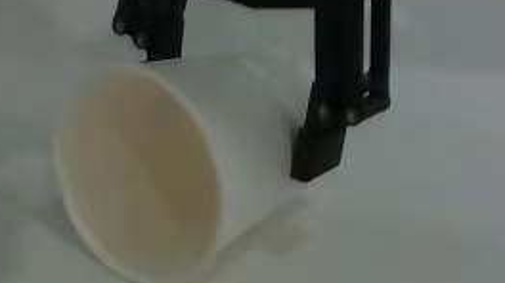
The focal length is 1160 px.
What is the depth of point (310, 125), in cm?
36.5
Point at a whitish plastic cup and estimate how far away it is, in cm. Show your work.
Pixel: (165, 174)
Endpoints: (56, 173), (289, 173)
Span in pixels = 289 - 56 = 233 px
True span ≈ 7.8 cm
Distance from the camera = focal length × true span / span in pixels = 1160 × 7.8 / 233 = 38.8 cm
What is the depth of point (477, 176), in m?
0.449
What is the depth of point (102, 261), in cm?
39.0
